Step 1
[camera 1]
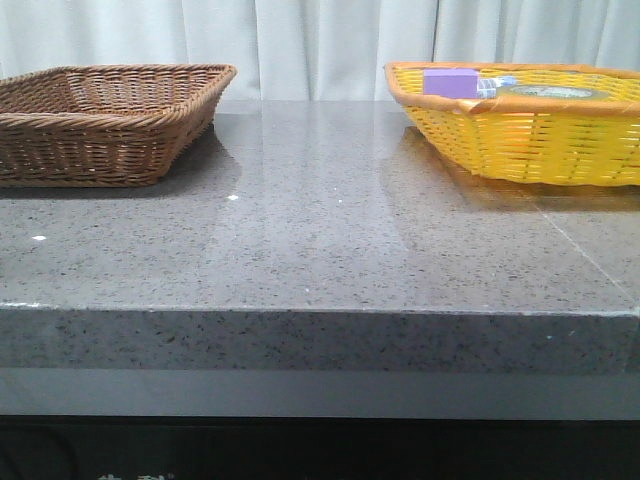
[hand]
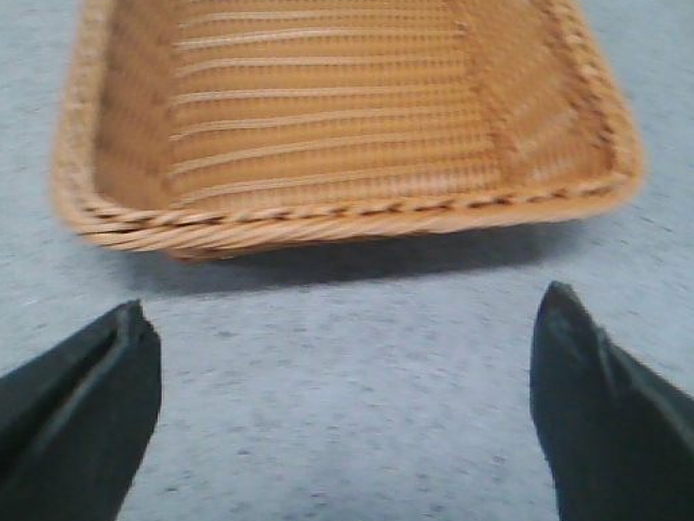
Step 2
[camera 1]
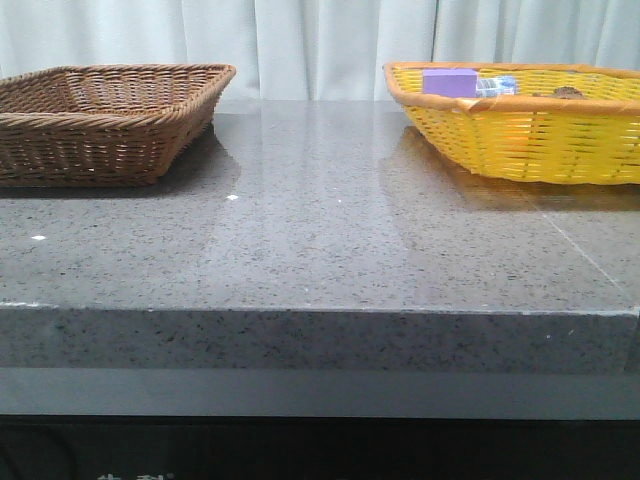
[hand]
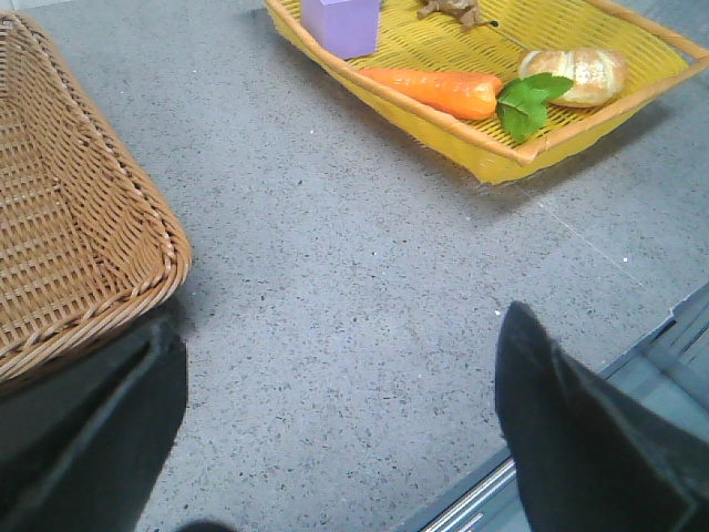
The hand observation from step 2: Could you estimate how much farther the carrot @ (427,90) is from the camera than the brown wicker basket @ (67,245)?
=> Around 0.127 meters, I think.
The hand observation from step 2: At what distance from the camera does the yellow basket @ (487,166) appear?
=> Estimated at 0.390 meters.
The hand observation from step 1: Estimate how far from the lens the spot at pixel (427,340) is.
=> 0.299 meters.
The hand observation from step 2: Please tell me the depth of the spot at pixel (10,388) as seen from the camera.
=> It's about 0.248 meters away.
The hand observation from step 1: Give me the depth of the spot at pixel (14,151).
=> Estimated at 0.342 meters.
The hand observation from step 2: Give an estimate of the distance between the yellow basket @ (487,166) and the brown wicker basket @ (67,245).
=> Around 0.288 meters.
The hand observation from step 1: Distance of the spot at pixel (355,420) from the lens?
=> 0.278 meters.
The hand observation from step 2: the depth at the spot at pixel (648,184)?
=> Close to 0.466 meters.
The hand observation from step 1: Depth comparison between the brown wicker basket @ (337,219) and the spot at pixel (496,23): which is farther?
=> The spot at pixel (496,23) is farther.
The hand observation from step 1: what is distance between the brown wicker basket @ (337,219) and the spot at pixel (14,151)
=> About 0.195 meters apart.
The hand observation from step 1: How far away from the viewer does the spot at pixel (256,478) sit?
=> Roughly 0.265 meters.
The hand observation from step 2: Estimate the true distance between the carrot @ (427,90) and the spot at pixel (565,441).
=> ~0.427 meters
